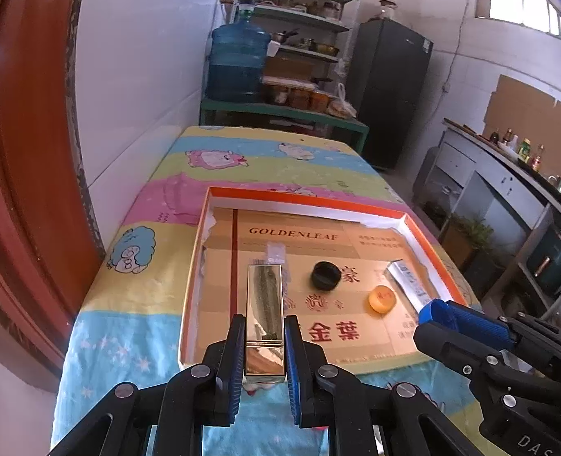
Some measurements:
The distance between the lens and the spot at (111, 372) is 5.3 inches.
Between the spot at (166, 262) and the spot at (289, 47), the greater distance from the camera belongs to the spot at (289, 47).
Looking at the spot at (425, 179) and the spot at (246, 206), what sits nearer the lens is the spot at (246, 206).
